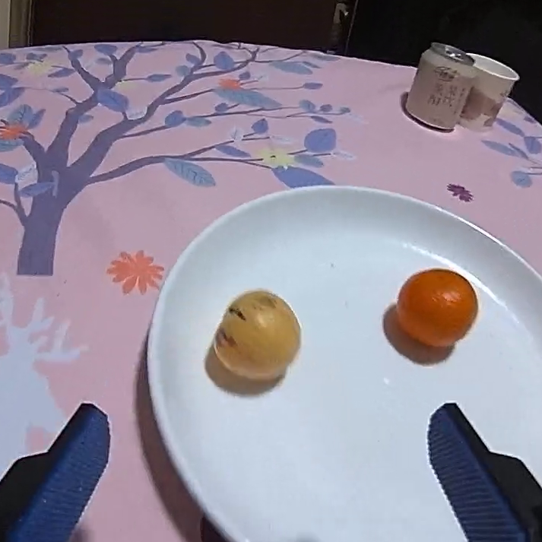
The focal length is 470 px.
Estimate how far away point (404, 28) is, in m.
1.12
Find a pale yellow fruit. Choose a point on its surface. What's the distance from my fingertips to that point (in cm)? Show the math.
Where the fingertips would meet: at (266, 410), depth ≈ 13.1 cm
Pale yellow fruit: at (259, 328), depth ≈ 20.3 cm
Forward = object depth - fingertip depth = 20.3 - 13.1 = 7.2 cm
Right of the fingertips ≈ -0.3 cm
Down from the fingertips ≈ -1.8 cm
Distance = √(forward² + right² + down²) = √(7.2² + (-0.3)² + (-1.8)²) = 7.4 cm
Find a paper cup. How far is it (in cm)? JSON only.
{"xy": [492, 77], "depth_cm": 45.8}
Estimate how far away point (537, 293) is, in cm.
27.7
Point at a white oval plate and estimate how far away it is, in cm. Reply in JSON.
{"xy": [310, 472], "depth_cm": 19.9}
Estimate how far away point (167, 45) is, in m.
0.52
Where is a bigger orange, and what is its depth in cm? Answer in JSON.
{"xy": [436, 300], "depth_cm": 23.4}
